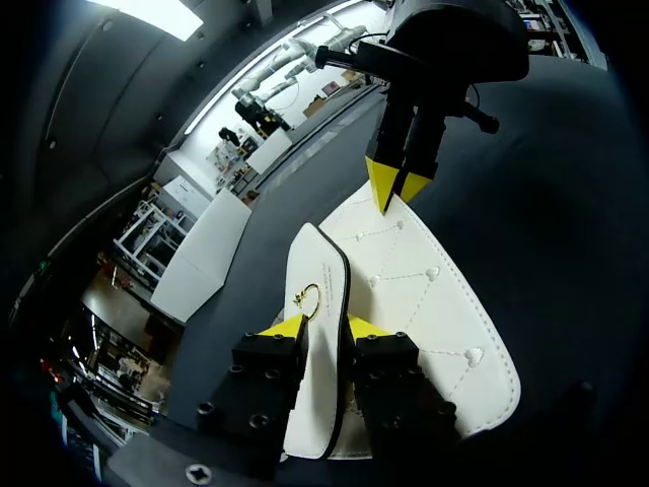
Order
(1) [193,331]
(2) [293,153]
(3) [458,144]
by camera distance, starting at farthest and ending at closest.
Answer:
(2) [293,153], (1) [193,331], (3) [458,144]

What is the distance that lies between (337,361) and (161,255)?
12.448ft

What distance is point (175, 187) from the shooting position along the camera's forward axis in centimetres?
374.4

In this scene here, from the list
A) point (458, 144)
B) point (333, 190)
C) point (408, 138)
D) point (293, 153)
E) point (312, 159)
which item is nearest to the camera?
point (408, 138)

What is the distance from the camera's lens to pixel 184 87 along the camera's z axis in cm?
314.4

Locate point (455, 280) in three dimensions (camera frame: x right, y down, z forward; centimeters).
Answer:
(6.0, 1.8, 8.3)

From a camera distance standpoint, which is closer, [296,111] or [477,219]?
[477,219]

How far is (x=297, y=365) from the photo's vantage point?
80mm

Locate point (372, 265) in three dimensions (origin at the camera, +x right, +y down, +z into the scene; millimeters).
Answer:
(31, 15, 136)

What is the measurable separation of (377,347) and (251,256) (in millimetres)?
437

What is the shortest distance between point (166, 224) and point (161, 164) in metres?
2.08

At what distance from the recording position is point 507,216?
12.6 centimetres

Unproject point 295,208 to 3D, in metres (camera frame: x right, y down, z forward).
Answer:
(-0.062, -0.072, 0.462)

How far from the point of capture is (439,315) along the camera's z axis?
0.270 ft

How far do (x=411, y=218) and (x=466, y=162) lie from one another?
14.6 cm

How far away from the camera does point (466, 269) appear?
133 mm

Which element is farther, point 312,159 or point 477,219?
point 312,159

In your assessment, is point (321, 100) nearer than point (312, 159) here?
No

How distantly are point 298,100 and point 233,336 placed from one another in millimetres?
5092

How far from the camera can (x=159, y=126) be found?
347.0 centimetres

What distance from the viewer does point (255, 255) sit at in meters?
0.46

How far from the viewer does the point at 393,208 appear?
0.14 m

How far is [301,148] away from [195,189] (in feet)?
14.36
